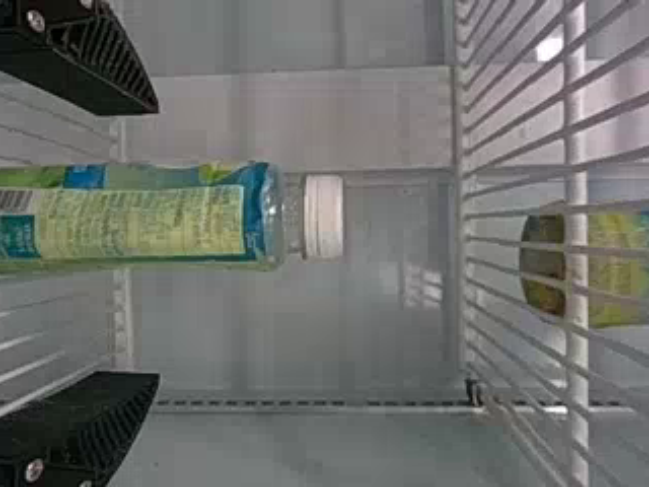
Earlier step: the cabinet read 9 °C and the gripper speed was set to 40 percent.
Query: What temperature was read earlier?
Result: The cabinet read 9 °C.
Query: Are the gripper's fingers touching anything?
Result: No, the black fingers are apart and there are gaps between them and the bottle.
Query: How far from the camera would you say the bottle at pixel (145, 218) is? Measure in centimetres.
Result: 19.4 centimeters.
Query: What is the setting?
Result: Inside a fridge-like cabinet with wire racks
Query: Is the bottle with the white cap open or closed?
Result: It is closed, with its cap on.
